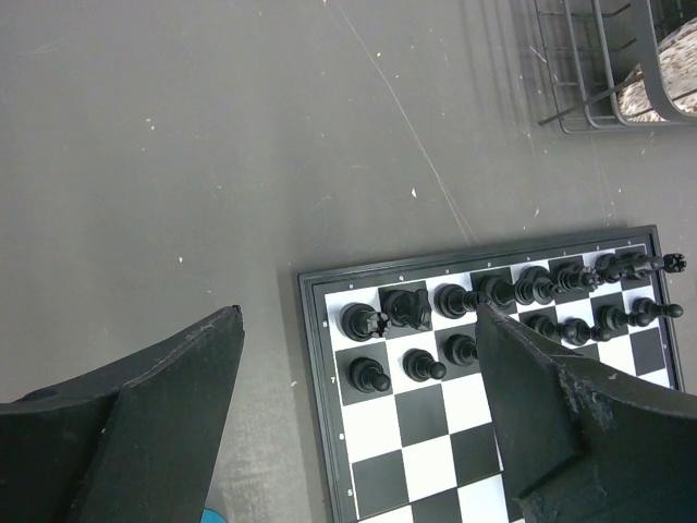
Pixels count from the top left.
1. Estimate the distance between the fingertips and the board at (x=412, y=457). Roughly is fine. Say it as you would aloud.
Seventeen centimetres
